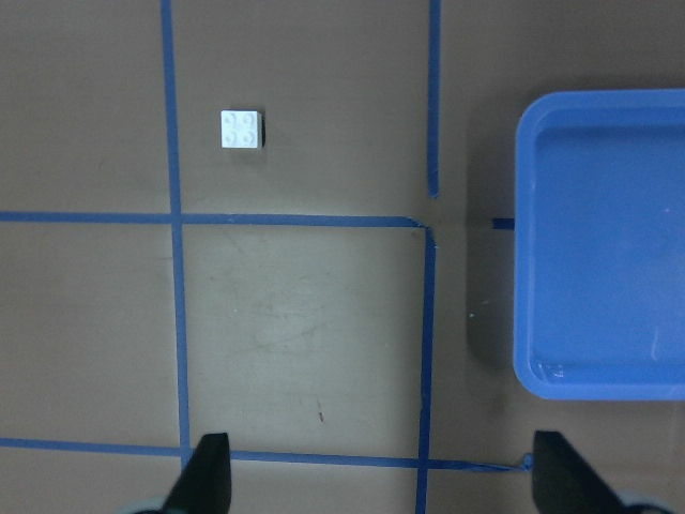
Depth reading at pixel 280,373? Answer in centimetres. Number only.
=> 48.9
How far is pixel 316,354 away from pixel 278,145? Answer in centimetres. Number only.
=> 20.3
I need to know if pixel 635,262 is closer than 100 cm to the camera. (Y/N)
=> Y.
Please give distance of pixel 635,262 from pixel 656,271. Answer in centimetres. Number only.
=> 2.1
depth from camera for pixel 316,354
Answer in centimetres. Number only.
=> 48.4
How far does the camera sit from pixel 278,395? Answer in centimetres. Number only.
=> 49.3
